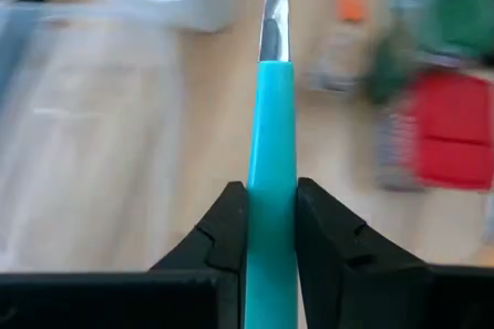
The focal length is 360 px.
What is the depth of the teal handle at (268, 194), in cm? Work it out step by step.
Actual size ≈ 1.2 cm
Edge pixels: (248, 194), (293, 195)
Size in the image = √((293 − 248)² + (195 − 194)²) = 45 px
Depth = focal length × actual size ÷ size in the image = 360 × 1.2 ÷ 45 = 9.6 cm
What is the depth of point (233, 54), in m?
0.302
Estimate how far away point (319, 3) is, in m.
0.305
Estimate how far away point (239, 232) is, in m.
0.073
